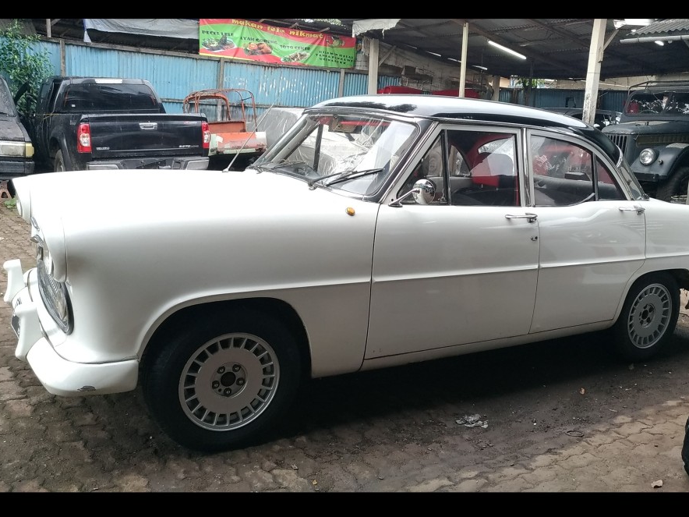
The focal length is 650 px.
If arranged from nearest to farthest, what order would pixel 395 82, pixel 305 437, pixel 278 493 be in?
pixel 278 493 < pixel 305 437 < pixel 395 82

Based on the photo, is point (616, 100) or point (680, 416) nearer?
point (680, 416)

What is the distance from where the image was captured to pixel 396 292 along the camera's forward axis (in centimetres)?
351

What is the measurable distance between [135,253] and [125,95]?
8.79m

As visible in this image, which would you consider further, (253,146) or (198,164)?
(253,146)

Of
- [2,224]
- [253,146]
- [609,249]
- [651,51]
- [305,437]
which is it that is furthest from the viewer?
[651,51]

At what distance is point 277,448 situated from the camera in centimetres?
340

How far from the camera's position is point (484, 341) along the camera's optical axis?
3.96 metres

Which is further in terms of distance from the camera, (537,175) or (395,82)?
(395,82)

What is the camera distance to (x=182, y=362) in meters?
3.07

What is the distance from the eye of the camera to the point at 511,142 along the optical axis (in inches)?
160

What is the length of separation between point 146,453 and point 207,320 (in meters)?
0.77

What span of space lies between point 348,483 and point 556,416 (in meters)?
1.55

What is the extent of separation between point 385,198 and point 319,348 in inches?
34.4

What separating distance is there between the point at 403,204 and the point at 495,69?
620 inches

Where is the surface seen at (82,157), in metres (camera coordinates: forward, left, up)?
(8.73, 3.46, 1.33)

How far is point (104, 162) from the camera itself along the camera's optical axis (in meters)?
8.65

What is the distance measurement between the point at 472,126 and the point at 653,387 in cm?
229

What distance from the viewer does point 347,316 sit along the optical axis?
3412mm

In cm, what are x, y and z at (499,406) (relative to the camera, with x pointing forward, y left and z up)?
(408, -97, -93)

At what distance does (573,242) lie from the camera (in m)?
4.14

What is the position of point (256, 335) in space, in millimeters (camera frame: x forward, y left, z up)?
(3229, 428, -377)

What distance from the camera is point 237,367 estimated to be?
3.24 metres
